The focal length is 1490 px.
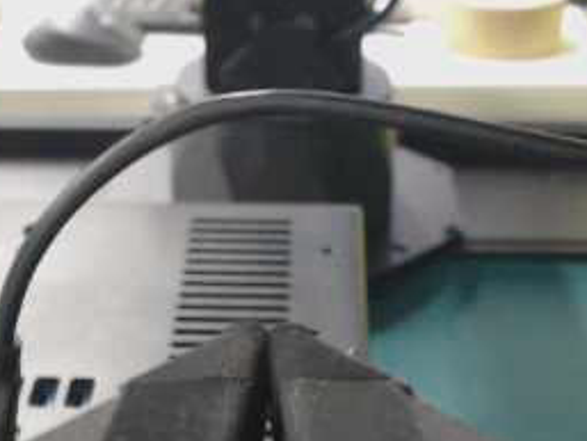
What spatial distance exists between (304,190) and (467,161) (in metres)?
0.218

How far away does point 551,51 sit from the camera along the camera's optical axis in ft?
3.674

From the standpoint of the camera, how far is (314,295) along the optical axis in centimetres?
39.1

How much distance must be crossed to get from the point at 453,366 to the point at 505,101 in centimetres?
38.2

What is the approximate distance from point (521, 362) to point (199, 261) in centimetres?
35.3

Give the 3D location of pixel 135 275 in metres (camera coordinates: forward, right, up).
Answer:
(0.402, -0.043, -0.015)

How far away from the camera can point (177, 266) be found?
0.406 meters

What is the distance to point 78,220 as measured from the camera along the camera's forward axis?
1.412 feet

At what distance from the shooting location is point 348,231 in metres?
0.426

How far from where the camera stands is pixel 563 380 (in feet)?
2.339

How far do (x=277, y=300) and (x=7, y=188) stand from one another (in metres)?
0.547

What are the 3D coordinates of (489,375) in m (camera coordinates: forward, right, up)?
(0.717, 0.095, -0.075)

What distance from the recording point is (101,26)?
1.117 metres

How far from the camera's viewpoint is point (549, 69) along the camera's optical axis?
1092 millimetres

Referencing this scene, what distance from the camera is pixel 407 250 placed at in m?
0.801

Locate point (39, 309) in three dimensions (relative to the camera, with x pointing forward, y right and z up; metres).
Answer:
(0.386, -0.066, -0.023)
